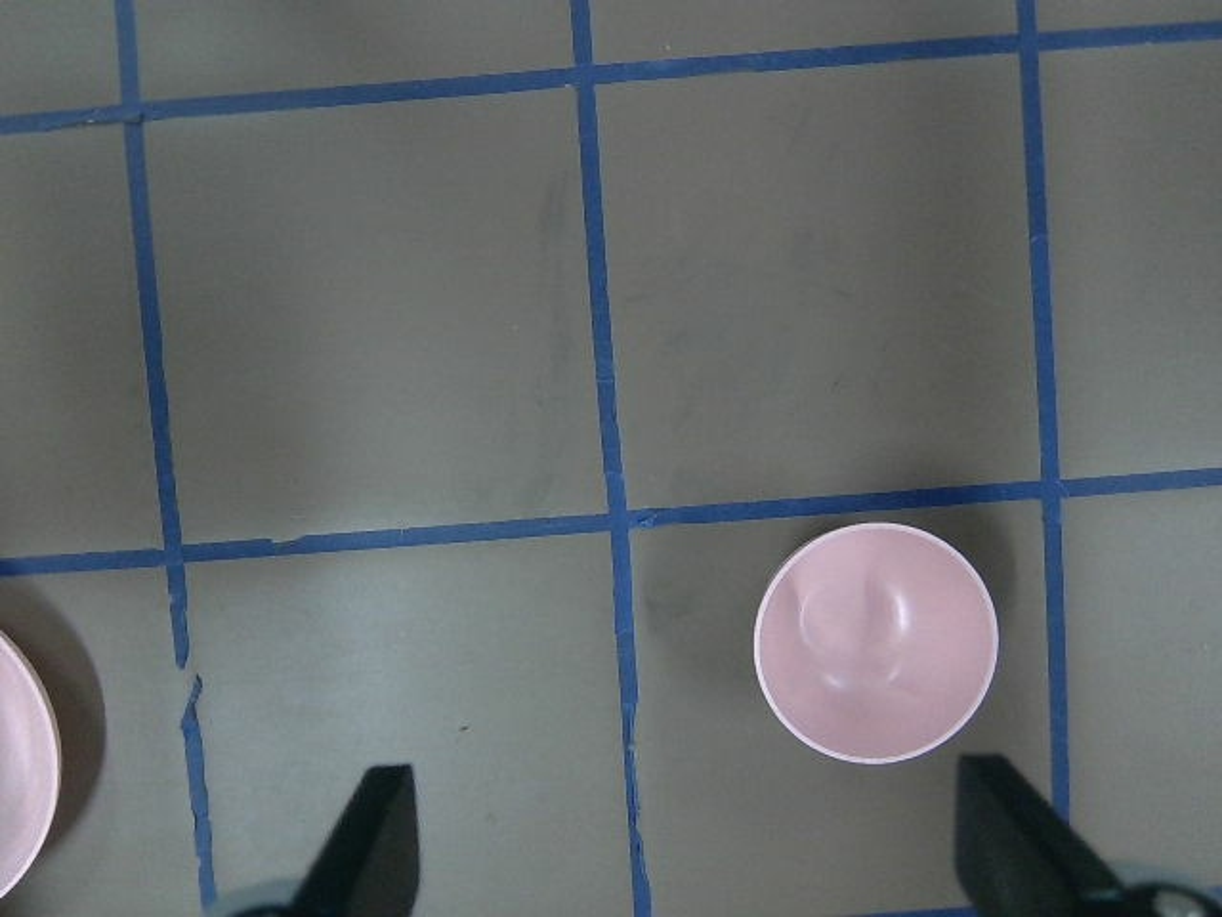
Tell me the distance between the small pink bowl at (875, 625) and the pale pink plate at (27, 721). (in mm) ~463 millimetres
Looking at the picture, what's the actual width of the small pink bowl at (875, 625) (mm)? ~117 millimetres
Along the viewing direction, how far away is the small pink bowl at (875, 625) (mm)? ~481 millimetres
